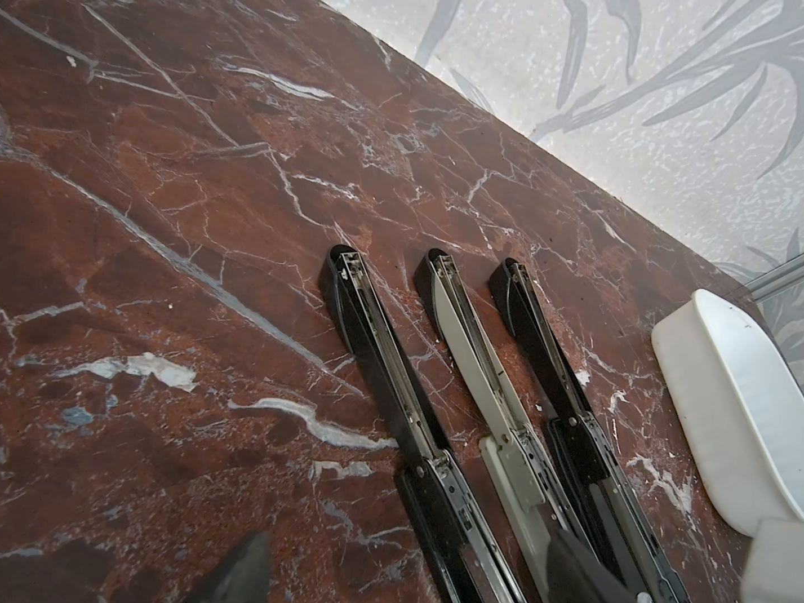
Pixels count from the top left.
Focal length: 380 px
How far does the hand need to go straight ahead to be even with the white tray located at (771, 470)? 0.17m
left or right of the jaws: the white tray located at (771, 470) right
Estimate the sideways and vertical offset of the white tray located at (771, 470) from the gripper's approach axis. right by 0.31m, down by 0.15m
